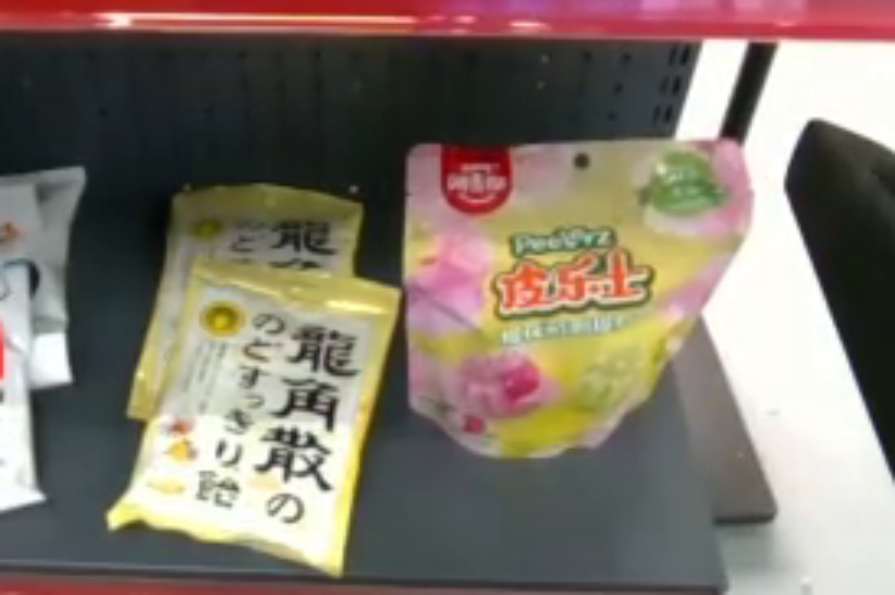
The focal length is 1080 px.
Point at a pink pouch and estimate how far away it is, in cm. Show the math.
Pixel: (569, 295)
Edges: (407, 302), (710, 294)
Size in pixels = √((710 − 407)² + (302 − 294)²) = 303 px
Real size ≈ 15.9 cm
Distance = focal length × real size ÷ size in pixels = 1080 × 15.9 ÷ 303 = 56.7 cm
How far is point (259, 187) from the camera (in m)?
0.777
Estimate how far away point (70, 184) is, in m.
0.766
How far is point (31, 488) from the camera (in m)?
0.610
